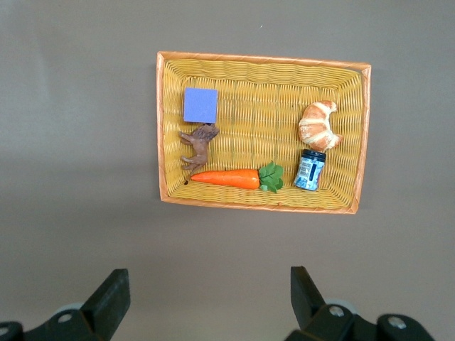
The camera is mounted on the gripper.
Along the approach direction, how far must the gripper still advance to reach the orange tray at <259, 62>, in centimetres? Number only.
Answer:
35.6
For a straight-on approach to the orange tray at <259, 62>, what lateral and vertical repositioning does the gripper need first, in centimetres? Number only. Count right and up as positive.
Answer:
(6.9, 21.7)
